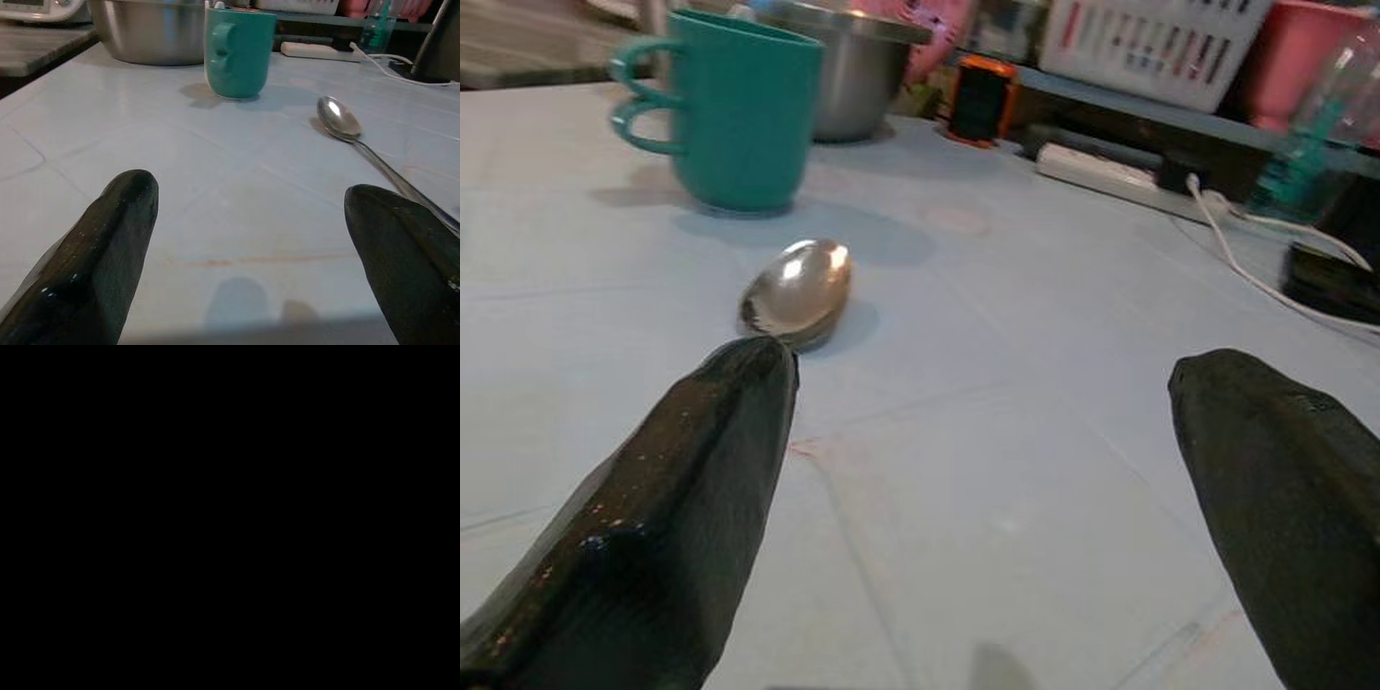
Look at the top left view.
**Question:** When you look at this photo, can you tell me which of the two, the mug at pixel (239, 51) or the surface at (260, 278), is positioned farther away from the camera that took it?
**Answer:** The mug at pixel (239, 51)

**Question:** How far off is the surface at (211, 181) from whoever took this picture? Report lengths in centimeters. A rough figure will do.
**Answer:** 20 centimeters

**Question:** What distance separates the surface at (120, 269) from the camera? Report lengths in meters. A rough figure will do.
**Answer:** 0.07 meters

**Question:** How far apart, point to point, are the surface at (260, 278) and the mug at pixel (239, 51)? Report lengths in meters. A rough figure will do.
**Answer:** 0.25 meters

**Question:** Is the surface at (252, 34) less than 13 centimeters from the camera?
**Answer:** No

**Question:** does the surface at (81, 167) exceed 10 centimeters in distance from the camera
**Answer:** Yes

